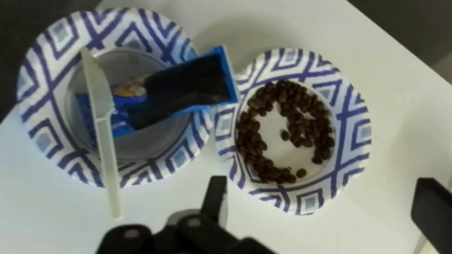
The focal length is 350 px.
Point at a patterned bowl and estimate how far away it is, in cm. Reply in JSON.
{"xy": [297, 65], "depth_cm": 32.3}
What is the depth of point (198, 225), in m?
0.113
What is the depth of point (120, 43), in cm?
29.9
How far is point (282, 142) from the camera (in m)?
0.340
